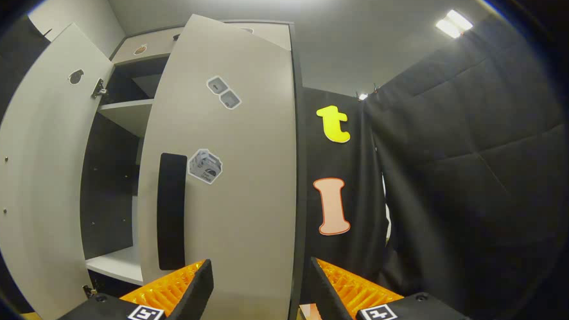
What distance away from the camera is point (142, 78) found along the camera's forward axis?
52.0cm

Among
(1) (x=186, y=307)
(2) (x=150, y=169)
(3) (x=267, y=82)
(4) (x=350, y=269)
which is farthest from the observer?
(4) (x=350, y=269)

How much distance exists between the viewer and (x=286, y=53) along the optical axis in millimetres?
427

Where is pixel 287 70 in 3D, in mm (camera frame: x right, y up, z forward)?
(12, 223, 411)

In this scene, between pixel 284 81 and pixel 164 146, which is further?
pixel 284 81

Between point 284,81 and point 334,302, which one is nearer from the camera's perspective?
point 334,302

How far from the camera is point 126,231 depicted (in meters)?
0.481

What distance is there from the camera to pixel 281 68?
1.328 ft

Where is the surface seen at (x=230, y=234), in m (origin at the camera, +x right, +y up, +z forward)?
(-0.081, -0.130, 0.290)

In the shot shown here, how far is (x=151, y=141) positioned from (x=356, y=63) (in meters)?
1.666

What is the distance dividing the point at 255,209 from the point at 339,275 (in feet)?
0.736

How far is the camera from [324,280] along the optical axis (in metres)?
0.102

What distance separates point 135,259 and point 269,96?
1.916 ft

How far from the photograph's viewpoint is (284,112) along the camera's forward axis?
1.243ft

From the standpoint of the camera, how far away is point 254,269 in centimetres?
29.3

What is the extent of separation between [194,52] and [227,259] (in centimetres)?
43.1

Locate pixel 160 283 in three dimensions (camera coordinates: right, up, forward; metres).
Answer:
(-0.072, -0.082, 0.083)

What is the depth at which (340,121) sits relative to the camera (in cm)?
112.7

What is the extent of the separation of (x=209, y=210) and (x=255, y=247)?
0.102 metres

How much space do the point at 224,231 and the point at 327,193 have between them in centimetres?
71.5

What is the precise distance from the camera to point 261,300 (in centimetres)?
28.5

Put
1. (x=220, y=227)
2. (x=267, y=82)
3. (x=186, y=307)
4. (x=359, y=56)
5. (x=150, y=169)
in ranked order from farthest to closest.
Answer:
(x=359, y=56) → (x=267, y=82) → (x=220, y=227) → (x=150, y=169) → (x=186, y=307)

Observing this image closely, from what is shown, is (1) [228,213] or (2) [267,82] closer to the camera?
(1) [228,213]
